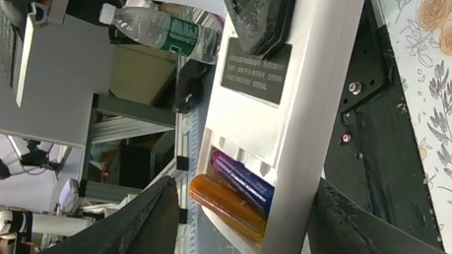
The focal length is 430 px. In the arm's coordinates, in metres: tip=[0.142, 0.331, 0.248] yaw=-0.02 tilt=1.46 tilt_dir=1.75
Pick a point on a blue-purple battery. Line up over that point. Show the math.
Blue-purple battery: at (255, 188)
Spot straight below the gripper: (241, 181)
Gap right in the image ≈ 0.017 m
Gap up in the image ≈ -0.009 m
Image right, in the arm's axes = (cos(yaw), sin(yaw)) = (cos(-0.02), sin(-0.02)) = (1.000, -0.020)
Image up, in the arm's axes = (-sin(yaw), cos(yaw)) = (0.020, 1.000)
Move = gap right × image right + gap up × image up = 0.017 × (1.000, -0.020) + (-0.009) × (0.020, 1.000) = (0.017, -0.009) m
Target = tip + move = (0.142, 0.331) + (0.017, -0.009) = (0.159, 0.322) m
Distance to move = √(0.017² + (-0.009)²) = 0.019 m
Lined up to begin with (within 0.02 m)? 0.019 < 0.02, so yes
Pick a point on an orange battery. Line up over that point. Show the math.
Orange battery: at (214, 195)
Spot straight below the gripper: (241, 181)
Gap right in the image ≈ -0.006 m
Gap up in the image ≈ -0.004 m
Image right, in the arm's axes = (cos(yaw), sin(yaw)) = (cos(-0.02), sin(-0.02)) = (1.000, -0.020)
Image up, in the arm's axes = (-sin(yaw), cos(yaw)) = (0.020, 1.000)
Move = gap right × image right + gap up × image up = -0.006 × (1.000, -0.020) + (-0.004) × (0.020, 1.000) = (-0.006, -0.004) m
Target = tip + move = (0.142, 0.331) + (-0.006, -0.004) = (0.136, 0.327) m
Distance to move = √((-0.006)² + (-0.004)²) = 0.007 m
Lined up to begin with (within 0.02 m)? 0.007 < 0.02, so yes
